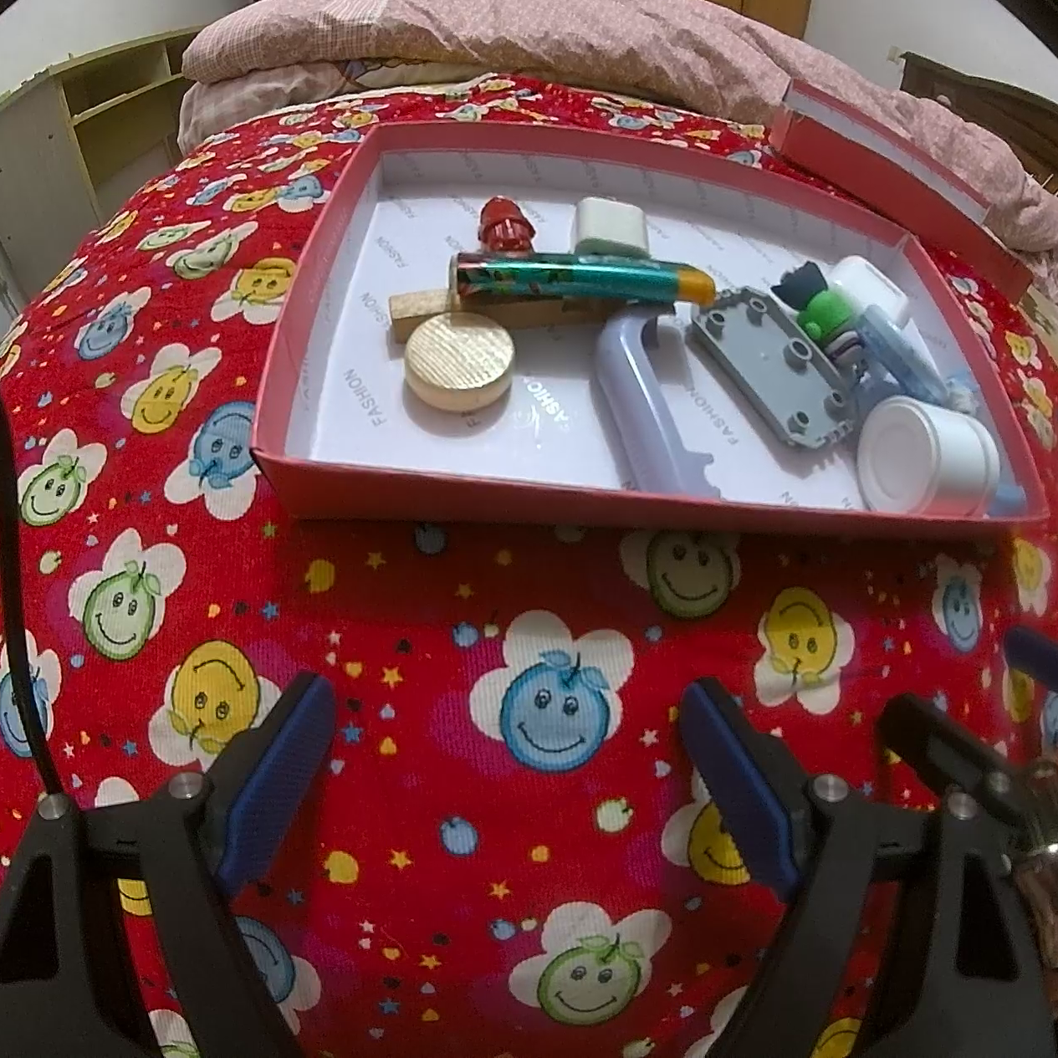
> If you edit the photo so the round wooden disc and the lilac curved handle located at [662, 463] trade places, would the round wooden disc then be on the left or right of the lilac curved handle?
Right
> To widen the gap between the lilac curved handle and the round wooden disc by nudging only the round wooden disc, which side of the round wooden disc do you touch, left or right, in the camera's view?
Right
